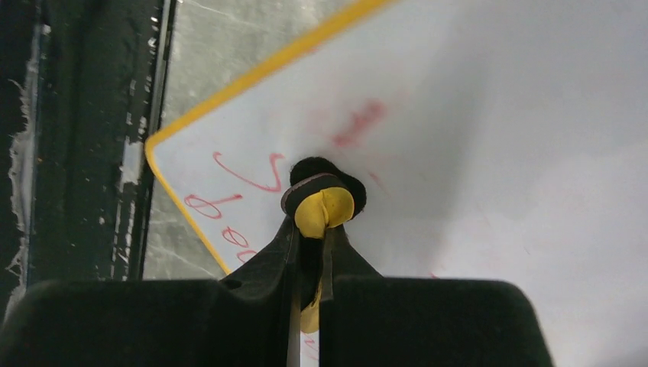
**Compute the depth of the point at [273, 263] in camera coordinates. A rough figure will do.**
9 centimeters

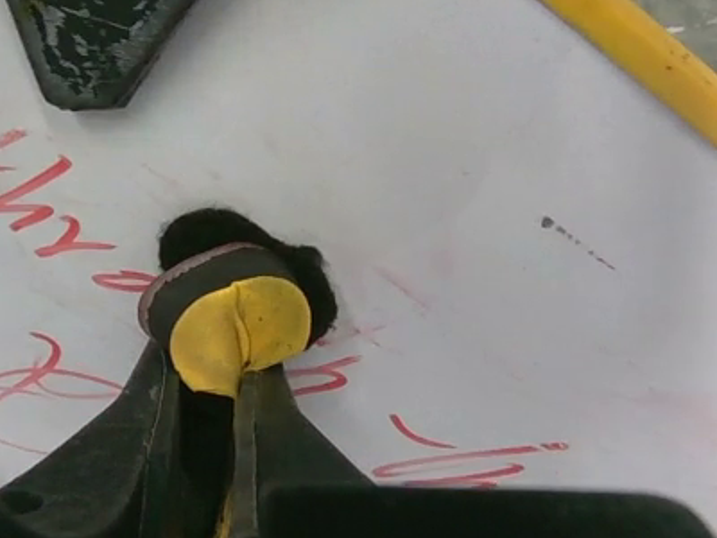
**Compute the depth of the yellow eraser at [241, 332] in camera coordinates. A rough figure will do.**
13 centimeters

